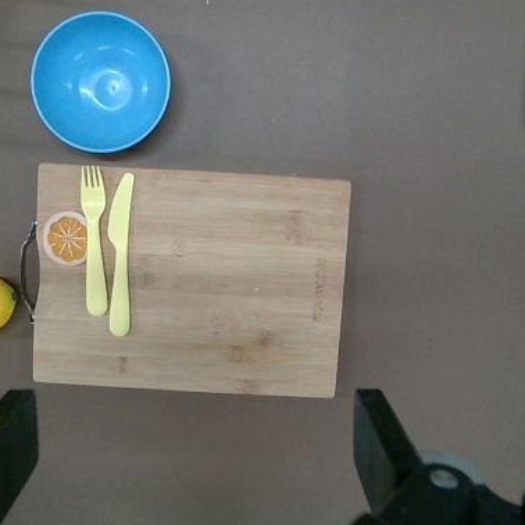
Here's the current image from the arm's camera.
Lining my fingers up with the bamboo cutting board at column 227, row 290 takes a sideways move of 0.5 cm right.
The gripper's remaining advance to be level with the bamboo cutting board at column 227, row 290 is 40.5 cm.
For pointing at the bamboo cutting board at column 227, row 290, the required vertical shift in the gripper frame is down.
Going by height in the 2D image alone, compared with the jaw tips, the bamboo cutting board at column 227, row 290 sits higher.
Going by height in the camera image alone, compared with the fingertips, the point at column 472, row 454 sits lower.
